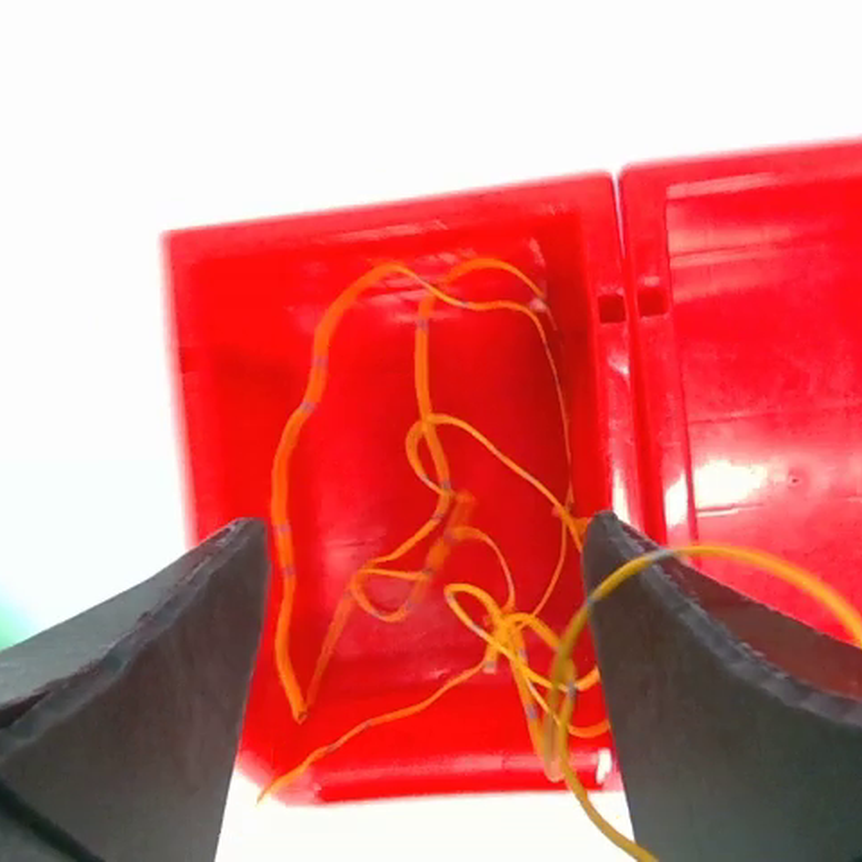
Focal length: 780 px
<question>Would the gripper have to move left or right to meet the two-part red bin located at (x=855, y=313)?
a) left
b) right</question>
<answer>b) right</answer>
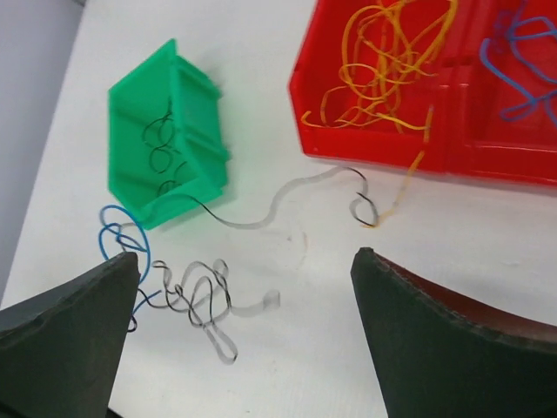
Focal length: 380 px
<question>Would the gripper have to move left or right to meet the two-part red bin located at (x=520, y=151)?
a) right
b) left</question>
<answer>a) right</answer>
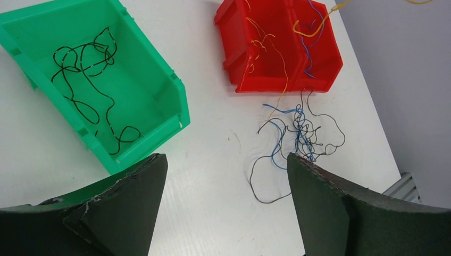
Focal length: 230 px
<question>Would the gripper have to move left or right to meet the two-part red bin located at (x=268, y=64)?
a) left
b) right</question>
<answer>b) right</answer>
